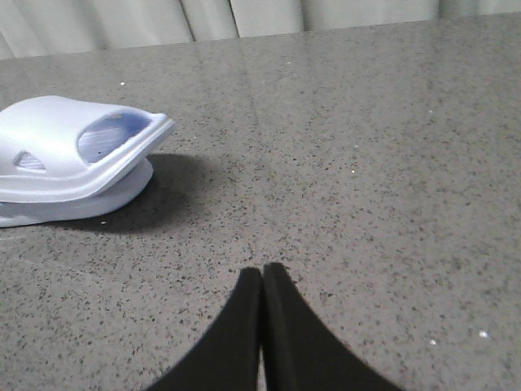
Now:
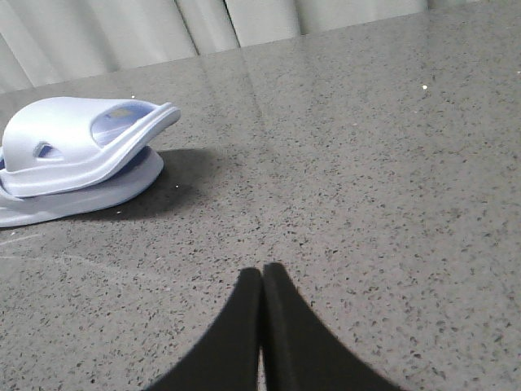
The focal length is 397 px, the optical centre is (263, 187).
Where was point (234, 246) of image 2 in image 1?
[225, 277]
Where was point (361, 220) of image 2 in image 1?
[358, 262]
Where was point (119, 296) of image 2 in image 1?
[101, 324]
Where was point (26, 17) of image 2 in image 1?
out of view
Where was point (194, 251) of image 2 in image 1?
[183, 278]
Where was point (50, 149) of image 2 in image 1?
[32, 160]
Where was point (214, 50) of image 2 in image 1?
[211, 37]
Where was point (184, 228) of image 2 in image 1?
[172, 249]
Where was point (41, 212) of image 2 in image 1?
[21, 216]
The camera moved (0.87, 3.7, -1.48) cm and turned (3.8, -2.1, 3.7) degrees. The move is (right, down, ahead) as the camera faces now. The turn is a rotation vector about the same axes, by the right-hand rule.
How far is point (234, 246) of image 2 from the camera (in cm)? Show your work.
Same point in image 1: (225, 277)
Lens distortion: small
Without the rotation = (225, 277) rotated by (-3.8, 2.1, -3.7) degrees = (246, 307)
Disparity in y = 307 - 246 = 61 px
Pixels from centre = 307 - 187 = 120 px
Depth = (focal length * move down - pixels from centre * move ahead) / disparity = (397 * 3.7 - 120 * (-1.48)) / 61 = (1468.9 - (-177.6)) / 61 = 1646.5 / 61 = 27.0 cm
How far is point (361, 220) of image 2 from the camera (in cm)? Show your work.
Same point in image 1: (358, 262)
Lens distortion: small
Without the rotation = (358, 262) rotated by (-3.8, 2.1, -3.7) degrees = (381, 284)
Disparity in y = 284 - 220 = 64 px
Pixels from centre = 284 - 187 = 97 px
Depth = (focal length * move down - pixels from centre * move ahead) / disparity = (397 * 3.7 - 97 * (-1.48)) / 64 = (1468.9 - (-143.56)) / 64 = 1612.46 / 64 = 25.2 cm
